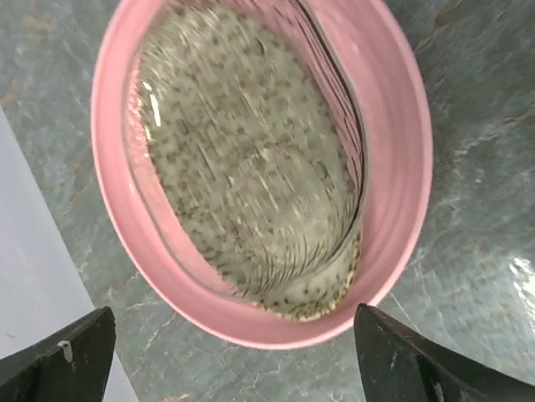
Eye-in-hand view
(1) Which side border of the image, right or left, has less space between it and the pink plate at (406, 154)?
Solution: Right.
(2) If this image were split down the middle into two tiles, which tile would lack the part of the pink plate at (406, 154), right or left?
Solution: Left.
